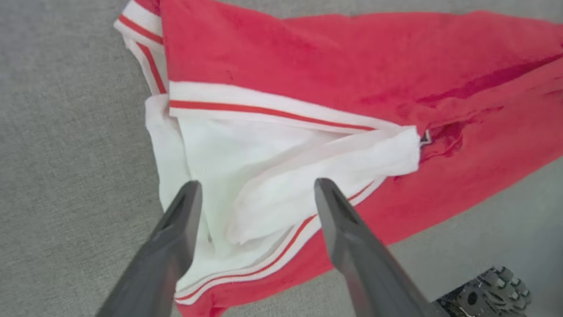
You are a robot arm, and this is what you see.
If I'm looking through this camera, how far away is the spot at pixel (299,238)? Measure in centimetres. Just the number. 20.9
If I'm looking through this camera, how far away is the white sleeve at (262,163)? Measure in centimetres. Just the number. 18.7
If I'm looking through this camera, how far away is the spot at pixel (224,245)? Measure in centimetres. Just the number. 18.5
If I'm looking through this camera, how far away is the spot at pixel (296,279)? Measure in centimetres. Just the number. 21.8
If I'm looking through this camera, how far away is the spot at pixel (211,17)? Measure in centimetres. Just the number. 16.6
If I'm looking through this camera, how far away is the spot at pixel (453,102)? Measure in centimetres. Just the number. 24.9
